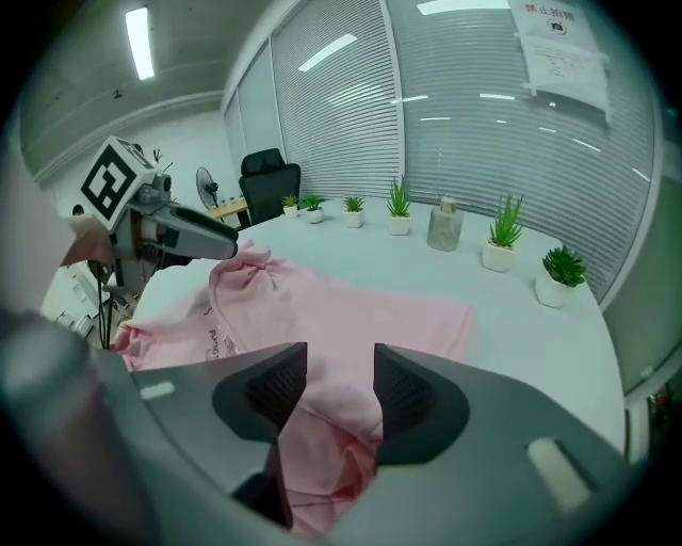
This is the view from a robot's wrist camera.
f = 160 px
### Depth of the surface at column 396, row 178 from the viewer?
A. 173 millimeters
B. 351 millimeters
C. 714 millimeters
C. 714 millimeters

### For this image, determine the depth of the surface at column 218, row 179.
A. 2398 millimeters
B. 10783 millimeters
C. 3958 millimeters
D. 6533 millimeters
A. 2398 millimeters

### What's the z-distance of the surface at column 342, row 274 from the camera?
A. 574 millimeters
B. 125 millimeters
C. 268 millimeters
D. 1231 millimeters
C. 268 millimeters

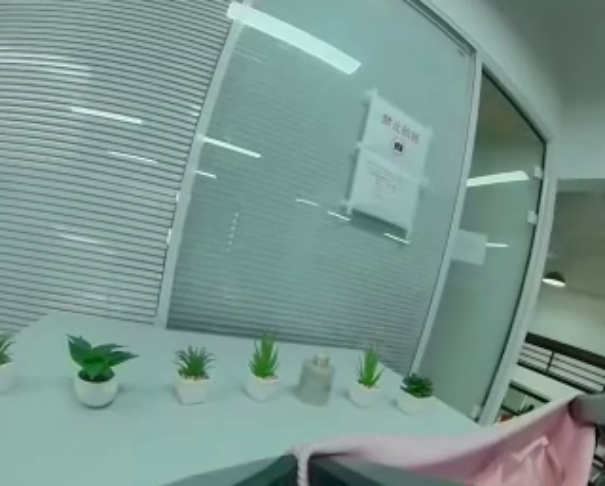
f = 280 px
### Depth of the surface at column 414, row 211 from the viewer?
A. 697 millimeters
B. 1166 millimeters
B. 1166 millimeters

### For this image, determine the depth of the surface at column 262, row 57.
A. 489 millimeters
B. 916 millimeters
B. 916 millimeters

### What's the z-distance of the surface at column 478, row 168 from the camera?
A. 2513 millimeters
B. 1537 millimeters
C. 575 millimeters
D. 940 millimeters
B. 1537 millimeters

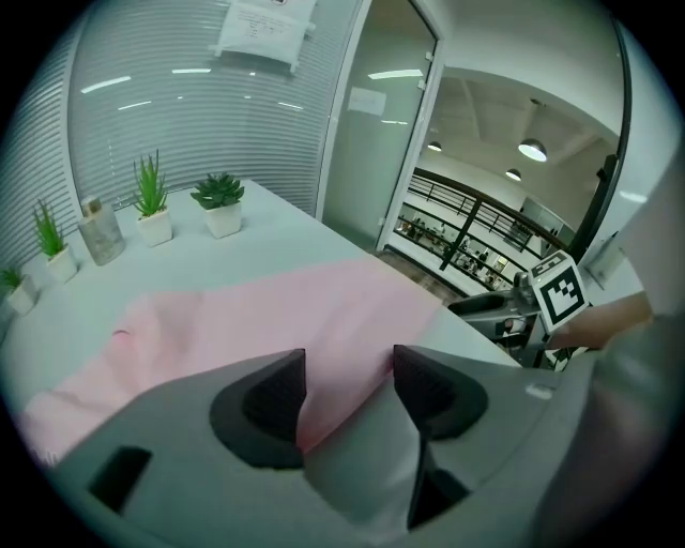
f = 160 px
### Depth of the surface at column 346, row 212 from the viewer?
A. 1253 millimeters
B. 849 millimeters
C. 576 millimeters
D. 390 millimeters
A. 1253 millimeters

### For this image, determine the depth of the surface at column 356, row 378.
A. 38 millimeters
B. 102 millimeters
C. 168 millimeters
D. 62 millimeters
B. 102 millimeters

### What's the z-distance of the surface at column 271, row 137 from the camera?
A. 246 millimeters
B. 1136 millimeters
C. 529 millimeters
C. 529 millimeters

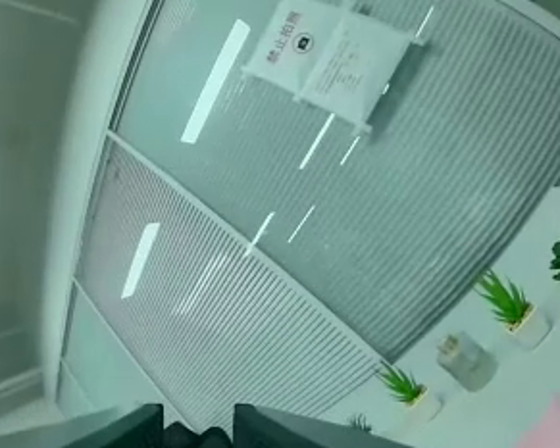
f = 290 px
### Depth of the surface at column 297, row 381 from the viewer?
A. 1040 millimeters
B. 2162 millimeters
A. 1040 millimeters

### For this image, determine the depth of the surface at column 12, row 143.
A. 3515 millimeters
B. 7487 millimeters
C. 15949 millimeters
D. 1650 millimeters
D. 1650 millimeters

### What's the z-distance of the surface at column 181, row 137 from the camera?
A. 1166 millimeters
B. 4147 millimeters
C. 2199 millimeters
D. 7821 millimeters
A. 1166 millimeters

